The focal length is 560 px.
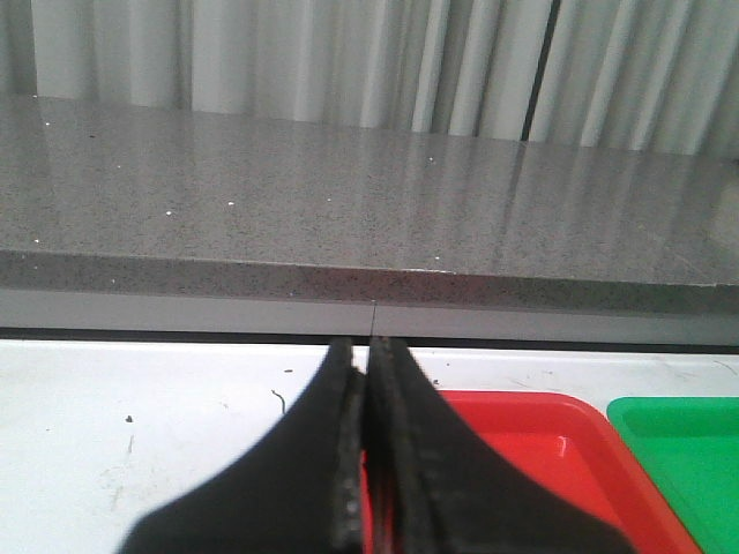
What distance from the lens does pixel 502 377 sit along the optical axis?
58.7 cm

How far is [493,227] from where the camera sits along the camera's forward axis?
2.326 feet

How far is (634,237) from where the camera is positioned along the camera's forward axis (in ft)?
2.408

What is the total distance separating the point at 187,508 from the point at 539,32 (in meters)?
1.151

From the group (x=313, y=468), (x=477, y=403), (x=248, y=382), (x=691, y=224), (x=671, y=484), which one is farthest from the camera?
(x=691, y=224)

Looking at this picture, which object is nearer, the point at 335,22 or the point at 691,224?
the point at 691,224

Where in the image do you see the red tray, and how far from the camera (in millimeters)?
[531, 439], 506 millimeters

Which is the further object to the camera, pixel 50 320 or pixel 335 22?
pixel 335 22

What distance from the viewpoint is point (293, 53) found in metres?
1.042

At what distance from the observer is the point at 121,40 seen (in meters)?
1.041

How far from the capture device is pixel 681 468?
0.488 metres

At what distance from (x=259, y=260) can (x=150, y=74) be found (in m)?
0.676

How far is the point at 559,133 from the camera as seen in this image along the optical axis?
1180mm

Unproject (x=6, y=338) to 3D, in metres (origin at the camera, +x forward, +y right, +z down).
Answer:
(0.558, -0.356, 0.085)

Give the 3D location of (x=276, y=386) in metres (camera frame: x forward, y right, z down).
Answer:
(0.538, -0.089, 0.128)

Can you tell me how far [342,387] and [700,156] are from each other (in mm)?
1328

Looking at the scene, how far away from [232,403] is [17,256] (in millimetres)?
241

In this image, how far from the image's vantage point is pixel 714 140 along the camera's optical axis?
1198 mm
